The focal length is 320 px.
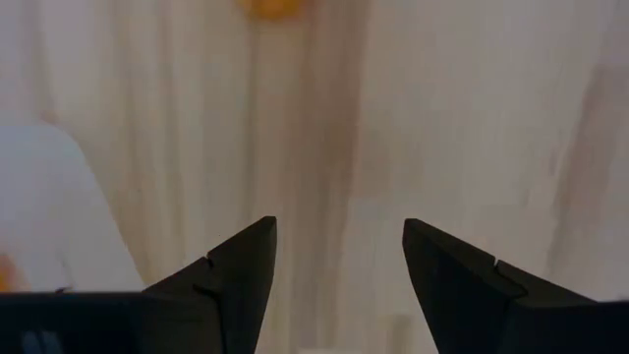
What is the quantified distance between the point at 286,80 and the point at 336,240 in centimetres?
8.3

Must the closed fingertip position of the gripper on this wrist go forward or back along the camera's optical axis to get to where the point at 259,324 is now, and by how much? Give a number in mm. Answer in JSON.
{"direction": "back", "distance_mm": 22}

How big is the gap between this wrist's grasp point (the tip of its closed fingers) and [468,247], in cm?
4.0

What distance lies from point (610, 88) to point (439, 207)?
9.9 centimetres

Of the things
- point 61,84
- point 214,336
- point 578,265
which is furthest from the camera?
point 578,265

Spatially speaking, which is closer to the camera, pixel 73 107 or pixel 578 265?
pixel 73 107

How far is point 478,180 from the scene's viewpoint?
6.34 inches

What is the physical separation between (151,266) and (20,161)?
0.257 ft

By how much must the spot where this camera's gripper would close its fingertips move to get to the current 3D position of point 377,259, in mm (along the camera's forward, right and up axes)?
(61, 22, -23)

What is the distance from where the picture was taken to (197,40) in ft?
0.46

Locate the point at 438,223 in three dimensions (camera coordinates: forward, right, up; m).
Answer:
(0.166, 0.064, -0.023)

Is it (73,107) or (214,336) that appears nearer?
(214,336)

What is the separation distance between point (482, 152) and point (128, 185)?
17.5 centimetres

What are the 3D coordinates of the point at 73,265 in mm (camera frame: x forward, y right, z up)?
(162, -126, -44)

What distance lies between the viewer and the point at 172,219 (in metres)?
0.16

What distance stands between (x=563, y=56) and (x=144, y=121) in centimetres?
19.9

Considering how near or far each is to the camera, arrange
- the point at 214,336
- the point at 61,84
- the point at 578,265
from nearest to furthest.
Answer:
the point at 214,336
the point at 61,84
the point at 578,265

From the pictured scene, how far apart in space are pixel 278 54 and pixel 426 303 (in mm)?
117

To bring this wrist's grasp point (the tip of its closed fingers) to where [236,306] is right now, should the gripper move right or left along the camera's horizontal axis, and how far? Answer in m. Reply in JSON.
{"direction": "left", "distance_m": 0.027}

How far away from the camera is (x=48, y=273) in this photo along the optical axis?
0.533ft

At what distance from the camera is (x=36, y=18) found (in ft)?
0.45

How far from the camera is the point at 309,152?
15.4cm

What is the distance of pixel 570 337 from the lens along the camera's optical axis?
0.151 feet

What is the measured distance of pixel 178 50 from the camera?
141 millimetres

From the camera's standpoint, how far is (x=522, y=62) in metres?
0.15

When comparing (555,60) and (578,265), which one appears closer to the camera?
(555,60)

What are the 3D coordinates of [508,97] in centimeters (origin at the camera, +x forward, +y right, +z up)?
(15.2, 9.2, 4.0)
